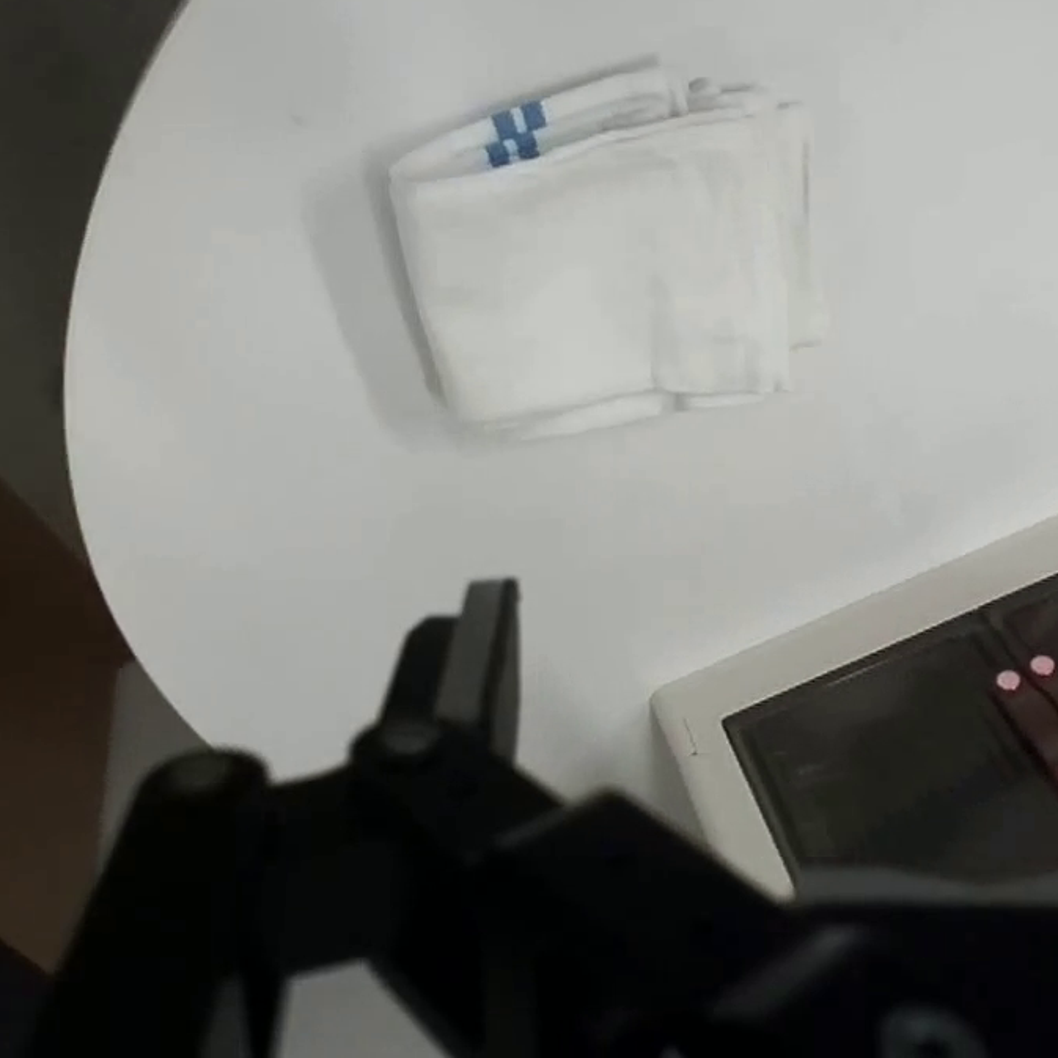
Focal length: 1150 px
Edge to edge, how wide is the towel @ x=602, y=211? A rough figure will do.
=> The towel @ x=602, y=211: about 203 mm.
How far does the camera sit from the towel @ x=602, y=211? A rough figure will do.
=> About 524 mm.
